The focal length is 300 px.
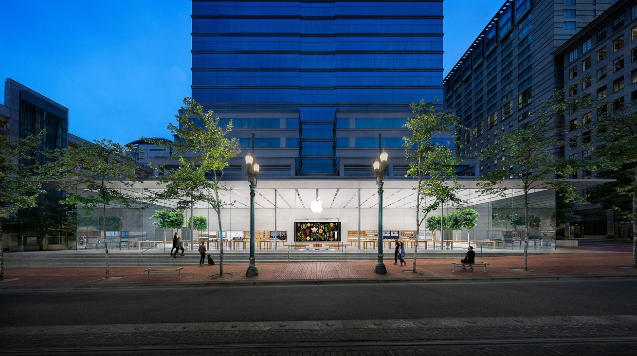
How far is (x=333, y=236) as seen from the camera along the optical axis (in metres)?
31.1

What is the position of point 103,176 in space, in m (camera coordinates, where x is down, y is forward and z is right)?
(-0.09, 14.25, -10.14)

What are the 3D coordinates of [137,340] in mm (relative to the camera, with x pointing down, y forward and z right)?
(3669, 6823, -4092)

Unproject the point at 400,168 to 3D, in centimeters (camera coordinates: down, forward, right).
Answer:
(-211, 6629, 1812)

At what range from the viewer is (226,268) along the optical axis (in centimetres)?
1756

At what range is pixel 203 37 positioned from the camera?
7790 cm

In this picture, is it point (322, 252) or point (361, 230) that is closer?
point (322, 252)

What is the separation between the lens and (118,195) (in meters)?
14.8

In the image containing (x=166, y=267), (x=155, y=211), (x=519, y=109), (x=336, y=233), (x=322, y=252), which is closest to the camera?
(x=166, y=267)

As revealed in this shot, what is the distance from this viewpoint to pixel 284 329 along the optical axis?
7.36 metres

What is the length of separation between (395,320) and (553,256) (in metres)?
22.4

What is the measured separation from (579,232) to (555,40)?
42589 millimetres

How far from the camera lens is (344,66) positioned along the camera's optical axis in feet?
261

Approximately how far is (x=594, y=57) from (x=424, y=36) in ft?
115

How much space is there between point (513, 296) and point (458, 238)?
2040 cm

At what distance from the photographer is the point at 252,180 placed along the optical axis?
14.6 meters

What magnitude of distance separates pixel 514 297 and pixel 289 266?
37.0 ft

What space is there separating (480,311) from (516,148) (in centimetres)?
939

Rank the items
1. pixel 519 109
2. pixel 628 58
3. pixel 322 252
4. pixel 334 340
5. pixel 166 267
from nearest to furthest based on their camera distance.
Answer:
pixel 334 340
pixel 166 267
pixel 322 252
pixel 628 58
pixel 519 109

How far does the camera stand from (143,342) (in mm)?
6682

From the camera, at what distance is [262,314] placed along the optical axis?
8534 millimetres

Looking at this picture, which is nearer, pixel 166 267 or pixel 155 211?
pixel 166 267
